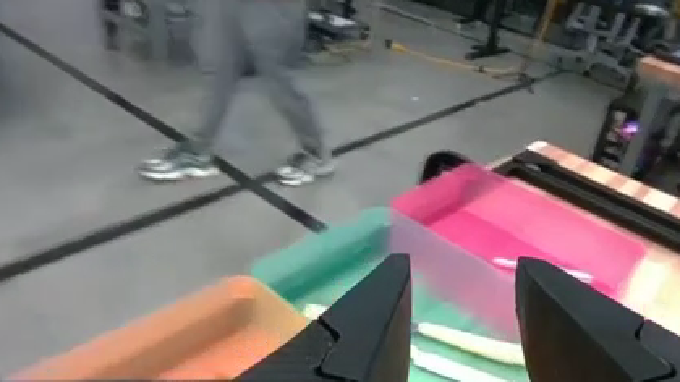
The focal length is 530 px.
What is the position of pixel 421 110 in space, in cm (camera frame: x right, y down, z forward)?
(50.5, -49.0, 316.6)

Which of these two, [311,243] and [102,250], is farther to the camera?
[102,250]

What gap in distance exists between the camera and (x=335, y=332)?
0.072 metres

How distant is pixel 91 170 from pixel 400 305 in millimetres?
2373

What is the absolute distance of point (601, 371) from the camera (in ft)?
0.207

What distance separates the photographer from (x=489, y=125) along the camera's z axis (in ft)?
10.170

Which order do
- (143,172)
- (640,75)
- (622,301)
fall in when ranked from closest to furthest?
(622,301) → (640,75) → (143,172)

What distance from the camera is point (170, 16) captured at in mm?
3255

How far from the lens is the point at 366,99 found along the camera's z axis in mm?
3227

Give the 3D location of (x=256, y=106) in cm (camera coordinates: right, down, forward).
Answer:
(-44.5, -46.8, 297.2)

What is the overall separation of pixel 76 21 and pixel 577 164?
12.728 ft

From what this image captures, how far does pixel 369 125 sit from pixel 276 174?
0.775 meters

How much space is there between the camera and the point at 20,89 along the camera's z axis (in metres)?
2.810

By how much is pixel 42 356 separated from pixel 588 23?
4.150 metres

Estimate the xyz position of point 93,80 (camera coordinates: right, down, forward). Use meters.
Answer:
(-1.313, -0.600, 3.023)

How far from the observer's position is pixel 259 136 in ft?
8.732

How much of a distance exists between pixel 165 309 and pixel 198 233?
1.563m

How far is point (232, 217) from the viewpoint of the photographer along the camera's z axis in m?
2.048

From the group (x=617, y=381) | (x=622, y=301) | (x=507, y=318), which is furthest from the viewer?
(x=622, y=301)

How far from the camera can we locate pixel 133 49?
11.570 ft

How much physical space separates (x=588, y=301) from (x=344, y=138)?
2682 millimetres

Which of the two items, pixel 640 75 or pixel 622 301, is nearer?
pixel 622 301
